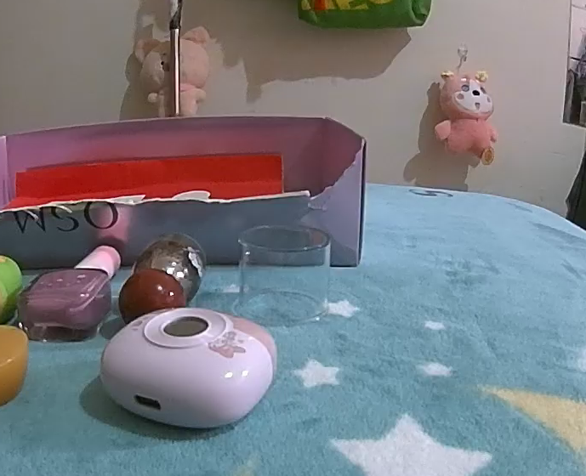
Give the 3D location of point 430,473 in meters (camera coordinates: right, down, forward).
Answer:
(0.037, 0.060, 0.123)

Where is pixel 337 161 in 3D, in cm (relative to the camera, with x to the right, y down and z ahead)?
(3.2, -5.7, 38.1)

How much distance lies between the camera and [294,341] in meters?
0.20

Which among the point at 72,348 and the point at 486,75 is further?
the point at 486,75

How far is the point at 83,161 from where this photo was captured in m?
0.46

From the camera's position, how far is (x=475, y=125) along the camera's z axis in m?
1.28

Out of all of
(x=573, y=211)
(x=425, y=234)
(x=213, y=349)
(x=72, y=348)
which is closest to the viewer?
(x=213, y=349)

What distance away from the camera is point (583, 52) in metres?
1.31

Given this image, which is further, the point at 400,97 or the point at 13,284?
the point at 400,97

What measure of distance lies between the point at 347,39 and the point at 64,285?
4.143 ft

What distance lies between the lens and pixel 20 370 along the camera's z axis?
14.9 cm

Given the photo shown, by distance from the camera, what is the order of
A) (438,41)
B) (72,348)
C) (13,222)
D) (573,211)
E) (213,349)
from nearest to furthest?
(213,349) < (72,348) < (13,222) < (438,41) < (573,211)

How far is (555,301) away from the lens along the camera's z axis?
24.6cm

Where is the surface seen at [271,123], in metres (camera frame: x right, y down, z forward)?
(-0.018, -0.104, 0.465)

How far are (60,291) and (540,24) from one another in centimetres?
150.8

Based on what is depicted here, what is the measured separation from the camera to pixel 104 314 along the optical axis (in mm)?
202

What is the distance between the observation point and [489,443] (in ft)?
0.44

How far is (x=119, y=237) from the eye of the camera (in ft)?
0.85

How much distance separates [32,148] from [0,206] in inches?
2.50

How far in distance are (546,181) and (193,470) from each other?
1.53 meters

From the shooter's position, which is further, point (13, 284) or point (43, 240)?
point (43, 240)

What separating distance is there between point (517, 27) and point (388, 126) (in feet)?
1.61

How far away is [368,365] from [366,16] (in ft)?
3.82
